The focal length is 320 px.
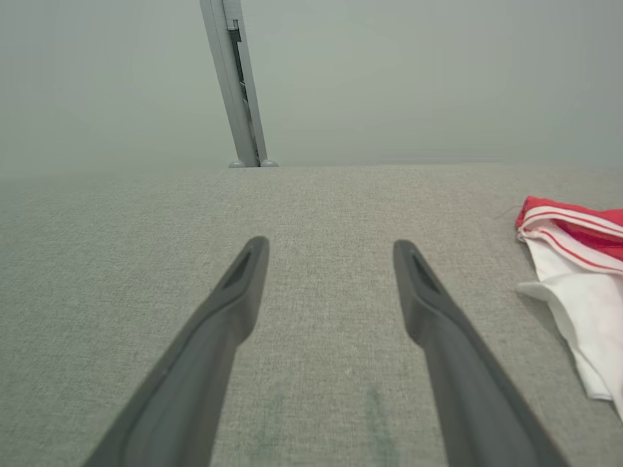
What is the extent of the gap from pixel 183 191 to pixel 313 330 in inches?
9.41

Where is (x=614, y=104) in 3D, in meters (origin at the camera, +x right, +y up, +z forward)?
(0.550, 0.234, 0.514)

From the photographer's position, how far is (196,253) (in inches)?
10.05

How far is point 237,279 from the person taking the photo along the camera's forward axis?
0.090 meters

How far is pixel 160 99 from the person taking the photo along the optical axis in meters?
0.629

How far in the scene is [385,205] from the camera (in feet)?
0.955

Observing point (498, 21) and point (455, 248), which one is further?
point (498, 21)

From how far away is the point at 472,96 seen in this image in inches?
21.70

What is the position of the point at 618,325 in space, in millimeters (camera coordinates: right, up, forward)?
(166, -50, 155)

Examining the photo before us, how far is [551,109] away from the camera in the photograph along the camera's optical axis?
539 millimetres

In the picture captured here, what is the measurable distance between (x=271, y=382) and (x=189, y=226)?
0.171 metres

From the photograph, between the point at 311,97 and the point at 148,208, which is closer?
the point at 148,208

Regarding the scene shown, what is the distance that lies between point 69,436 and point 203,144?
0.606m

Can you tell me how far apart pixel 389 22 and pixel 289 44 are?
173 mm

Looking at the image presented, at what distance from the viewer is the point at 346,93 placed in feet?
1.916

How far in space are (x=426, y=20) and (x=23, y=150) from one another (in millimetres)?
883

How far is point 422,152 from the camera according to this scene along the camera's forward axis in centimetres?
63.0

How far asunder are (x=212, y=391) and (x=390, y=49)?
0.597 meters

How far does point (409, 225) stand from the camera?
0.261m

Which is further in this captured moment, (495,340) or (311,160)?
(311,160)

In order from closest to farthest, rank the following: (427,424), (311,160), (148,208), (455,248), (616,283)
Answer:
1. (427,424)
2. (616,283)
3. (455,248)
4. (148,208)
5. (311,160)

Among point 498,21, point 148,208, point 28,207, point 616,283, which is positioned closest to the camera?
point 616,283

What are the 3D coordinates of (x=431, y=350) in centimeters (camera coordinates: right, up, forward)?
(2.9, -2.8, 7.5)
